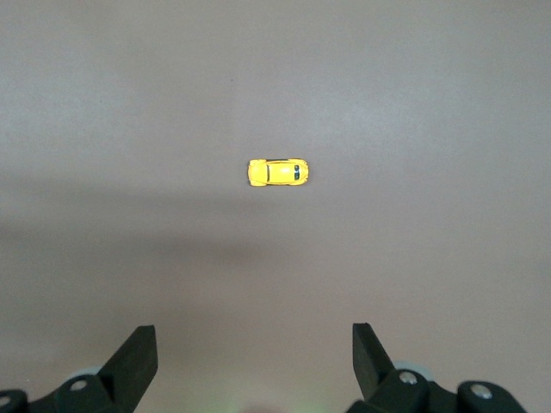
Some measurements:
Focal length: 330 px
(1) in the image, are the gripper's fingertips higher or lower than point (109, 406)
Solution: higher
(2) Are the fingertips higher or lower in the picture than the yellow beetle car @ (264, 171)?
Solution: lower
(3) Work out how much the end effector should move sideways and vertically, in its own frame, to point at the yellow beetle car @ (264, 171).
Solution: 0.007 meters to the left / 0.074 meters up
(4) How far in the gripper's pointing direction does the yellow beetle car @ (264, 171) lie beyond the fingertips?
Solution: 0.419 meters
